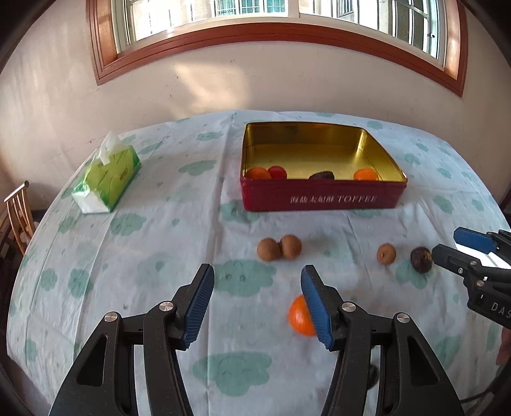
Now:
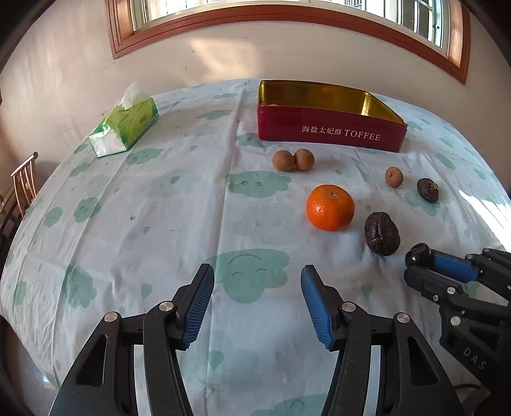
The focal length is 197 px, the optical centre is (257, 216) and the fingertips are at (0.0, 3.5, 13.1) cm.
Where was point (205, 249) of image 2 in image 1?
[196, 350]
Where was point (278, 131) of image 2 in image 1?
[263, 204]
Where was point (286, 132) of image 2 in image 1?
[273, 204]
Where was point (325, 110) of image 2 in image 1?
[315, 180]
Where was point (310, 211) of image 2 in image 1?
[291, 321]
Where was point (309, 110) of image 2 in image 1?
[297, 182]
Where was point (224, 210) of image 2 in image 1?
[210, 310]
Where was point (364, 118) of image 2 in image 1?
[360, 181]
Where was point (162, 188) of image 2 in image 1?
[149, 275]
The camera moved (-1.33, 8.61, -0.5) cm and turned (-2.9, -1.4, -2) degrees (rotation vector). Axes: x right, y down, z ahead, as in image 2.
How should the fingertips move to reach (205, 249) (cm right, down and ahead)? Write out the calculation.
Same point in image 1: (196, 350)
Lens distortion: too large to triangulate
Depth by eye ≈ 15.7 cm
Right of the camera ≈ -4.3 cm
Down from the camera ≈ 2.7 cm
Offset = (right, down, depth) - fingertips = (-4.3, 2.7, 15.7) - (0.0, 3.5, 13.1) = (-4.3, -0.8, 2.6) cm
Would the fingertips close on that exact spot? no
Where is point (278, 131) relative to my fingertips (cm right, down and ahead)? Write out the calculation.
Same point in image 1: (263, 204)
Lens distortion: too large to triangulate
Depth by eye ≈ 24.5 cm
Right of the camera ≈ 2.8 cm
Down from the camera ≈ -11.4 cm
Offset = (right, down, depth) - fingertips = (2.8, -11.4, 24.5) - (0.0, 3.5, 13.1) = (2.8, -14.9, 11.4) cm
Would the fingertips close on that exact spot? no
